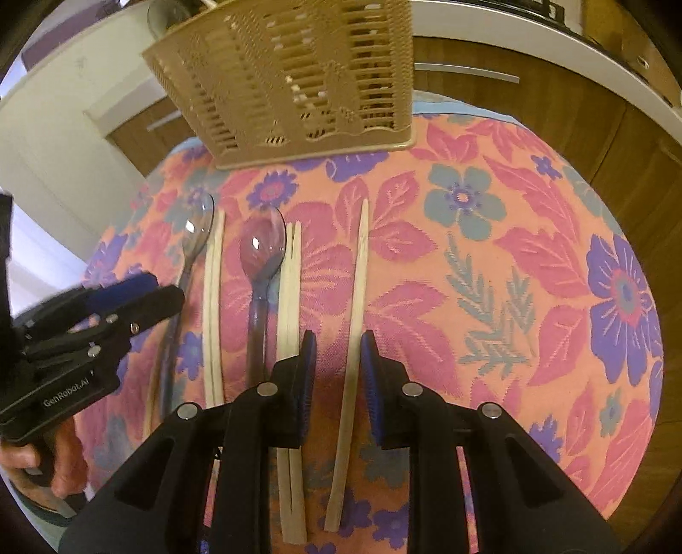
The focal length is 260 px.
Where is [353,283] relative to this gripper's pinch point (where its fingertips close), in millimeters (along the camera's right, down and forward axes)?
(6, -33, 18)

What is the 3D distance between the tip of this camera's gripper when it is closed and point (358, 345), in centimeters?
0.9

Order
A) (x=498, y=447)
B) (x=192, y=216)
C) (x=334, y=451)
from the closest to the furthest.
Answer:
(x=498, y=447) → (x=334, y=451) → (x=192, y=216)

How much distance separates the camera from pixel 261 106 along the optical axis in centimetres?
15.3

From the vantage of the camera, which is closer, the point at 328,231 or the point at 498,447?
the point at 498,447

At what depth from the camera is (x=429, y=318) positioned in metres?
0.131

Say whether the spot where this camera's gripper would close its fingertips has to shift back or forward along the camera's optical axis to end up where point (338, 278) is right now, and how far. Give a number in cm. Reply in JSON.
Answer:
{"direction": "forward", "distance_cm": 2.1}

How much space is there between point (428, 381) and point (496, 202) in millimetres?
126

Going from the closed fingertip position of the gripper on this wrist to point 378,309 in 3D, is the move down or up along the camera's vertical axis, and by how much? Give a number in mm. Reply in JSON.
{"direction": "up", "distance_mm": 19}

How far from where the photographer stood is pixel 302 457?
112 mm

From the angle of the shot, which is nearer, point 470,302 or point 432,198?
point 470,302

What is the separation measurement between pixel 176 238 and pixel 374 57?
0.676ft

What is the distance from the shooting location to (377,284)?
5.68 inches

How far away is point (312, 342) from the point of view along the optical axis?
0.374 ft

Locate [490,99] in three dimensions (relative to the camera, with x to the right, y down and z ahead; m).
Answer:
(0.208, -0.246, 0.256)

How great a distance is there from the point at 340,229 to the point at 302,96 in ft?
0.323

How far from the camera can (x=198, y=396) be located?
134 millimetres

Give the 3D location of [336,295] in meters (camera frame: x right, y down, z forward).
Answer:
(-0.002, 0.010, 0.146)

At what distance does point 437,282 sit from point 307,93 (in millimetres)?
148

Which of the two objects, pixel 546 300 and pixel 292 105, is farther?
pixel 292 105

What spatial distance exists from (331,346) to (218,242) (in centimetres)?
11.3

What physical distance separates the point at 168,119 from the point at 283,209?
15.52 inches

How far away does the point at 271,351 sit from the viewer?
0.138 meters

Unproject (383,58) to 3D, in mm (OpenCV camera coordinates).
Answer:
(27, -135, 118)

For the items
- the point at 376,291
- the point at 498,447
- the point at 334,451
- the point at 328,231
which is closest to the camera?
the point at 498,447

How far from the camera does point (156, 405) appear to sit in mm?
135

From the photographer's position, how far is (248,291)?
15.8 cm
